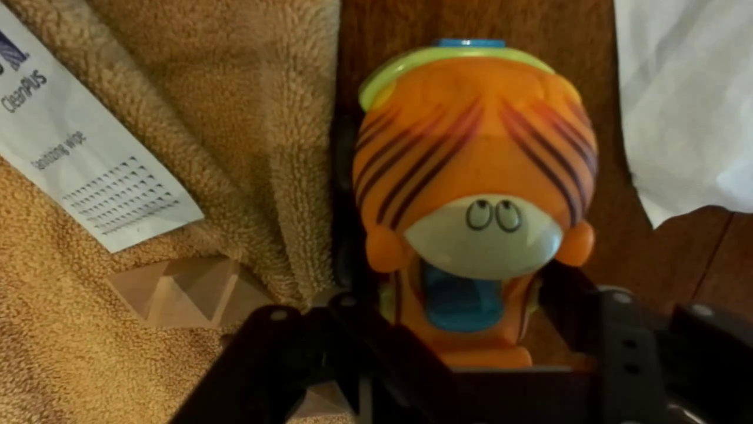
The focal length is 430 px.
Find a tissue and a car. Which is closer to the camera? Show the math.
Tissue: at (689, 100), depth ≈ 16.9 cm
Car: at (474, 171), depth ≈ 11.3 cm
Compare the depths: 11.3 < 16.9
Closer to the camera: car
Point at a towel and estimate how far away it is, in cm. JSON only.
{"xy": [294, 88], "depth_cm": 12.9}
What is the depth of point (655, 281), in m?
0.217
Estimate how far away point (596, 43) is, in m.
0.160
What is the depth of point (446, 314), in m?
0.132
